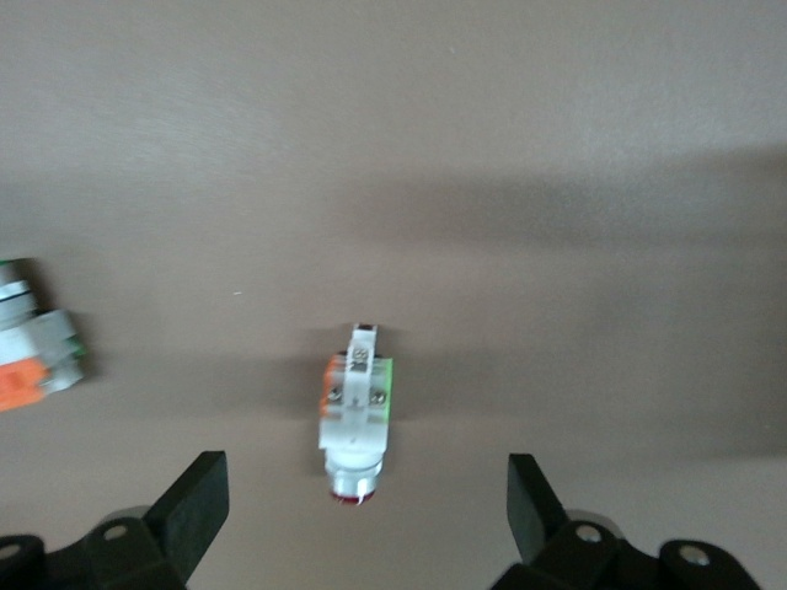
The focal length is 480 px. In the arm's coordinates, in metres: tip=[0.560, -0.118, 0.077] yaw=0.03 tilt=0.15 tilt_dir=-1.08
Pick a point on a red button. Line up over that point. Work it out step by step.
Red button: pixel (355, 412)
Going straight down, the gripper lands at: (366, 416)
Gap right in the image ~ -0.004 m
Gap up in the image ~ 0.002 m
Image right, in the arm's axes = (cos(yaw), sin(yaw)) = (cos(0.03), sin(0.03)) = (1.000, 0.030)
Image up, in the arm's axes = (-sin(yaw), cos(yaw)) = (-0.030, 1.000)
Move = gap right * image right + gap up * image up = -0.004 * (1.000, 0.030) + 0.002 * (-0.030, 1.000) = (-0.004, 0.002) m
Target = tip + move = (0.560, -0.118) + (-0.004, 0.002) = (0.556, -0.116) m
Length of the move = sqrt((-0.004)**2 + 0.002**2) = 0.004 m
Already lined up (within 0.02 m)? 0.004 < 0.02, so yes
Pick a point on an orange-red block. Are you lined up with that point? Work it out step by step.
Orange-red block: pixel (31, 357)
Going straight down, the gripper lands at: (366, 416)
Gap right in the image ~ -0.142 m
Gap up in the image ~ 0.032 m
Image right, in the arm's axes = (cos(yaw), sin(yaw)) = (cos(0.03), sin(0.03)) = (1.000, 0.030)
Image up, in the arm's axes = (-sin(yaw), cos(yaw)) = (-0.030, 1.000)
Move = gap right * image right + gap up * image up = -0.142 * (1.000, 0.030) + 0.032 * (-0.030, 1.000) = (-0.143, 0.028) m
Target = tip + move = (0.560, -0.118) + (-0.143, 0.028) = (0.417, -0.090) m
Length of the move = sqrt((-0.143)**2 + 0.028**2) = 0.146 m
Lined up (within 0.02 m)? 0.146 >= 0.02, so no
